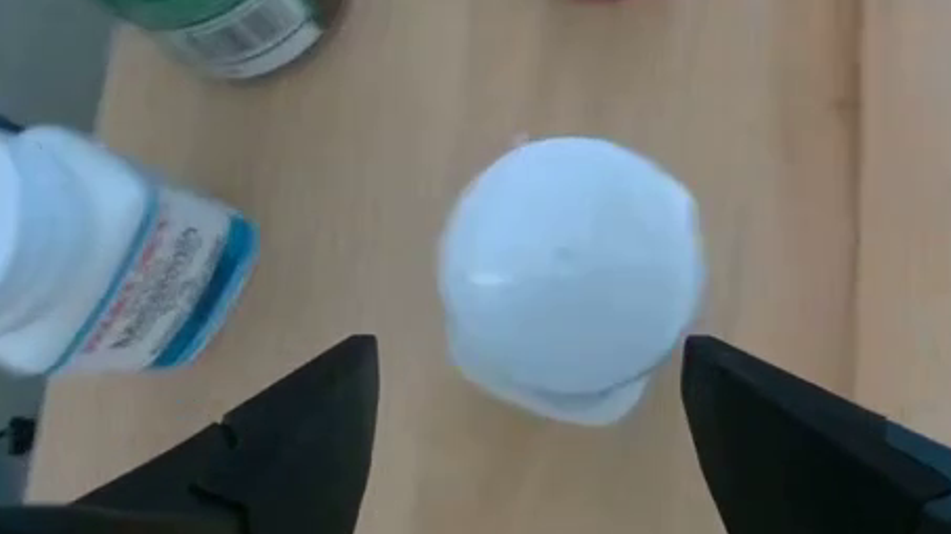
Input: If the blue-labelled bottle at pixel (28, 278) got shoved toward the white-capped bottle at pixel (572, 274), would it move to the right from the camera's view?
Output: yes
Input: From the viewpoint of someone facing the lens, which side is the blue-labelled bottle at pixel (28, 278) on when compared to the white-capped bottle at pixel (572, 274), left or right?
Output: right
